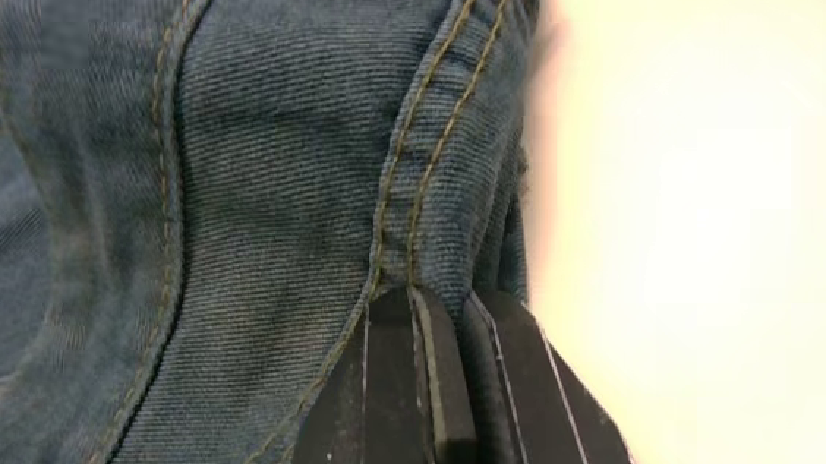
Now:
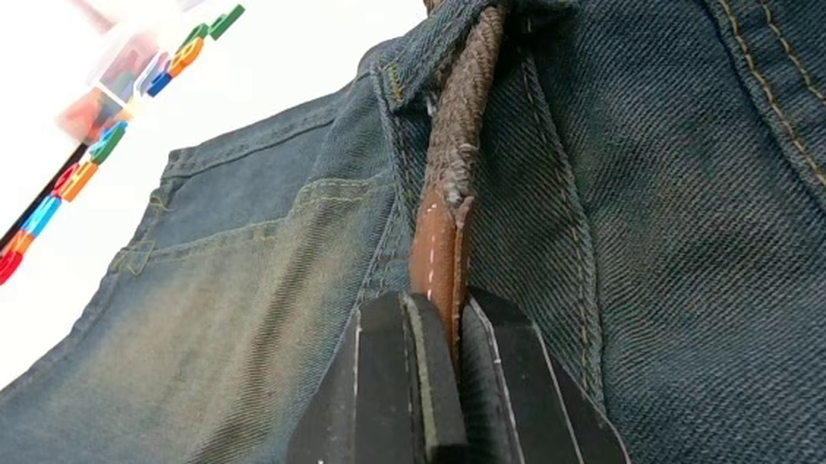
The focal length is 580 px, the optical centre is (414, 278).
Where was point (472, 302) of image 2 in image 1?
on the gripper
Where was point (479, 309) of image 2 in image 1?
on the gripper
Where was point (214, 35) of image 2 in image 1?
out of view
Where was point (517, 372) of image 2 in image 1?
on the gripper
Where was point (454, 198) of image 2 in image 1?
moved
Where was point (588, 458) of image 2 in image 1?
on the gripper
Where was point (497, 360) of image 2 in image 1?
on the gripper
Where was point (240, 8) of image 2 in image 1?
out of view
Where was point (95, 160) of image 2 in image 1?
out of view
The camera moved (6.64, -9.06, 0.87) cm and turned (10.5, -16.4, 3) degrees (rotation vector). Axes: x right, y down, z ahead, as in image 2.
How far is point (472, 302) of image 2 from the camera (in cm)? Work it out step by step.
Same point in image 1: it moves with the camera, so can't triangulate
Estimated depth ≈ 8.4 cm
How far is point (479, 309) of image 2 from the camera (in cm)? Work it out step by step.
Same point in image 1: it moves with the camera, so can't triangulate
Estimated depth ≈ 8.1 cm
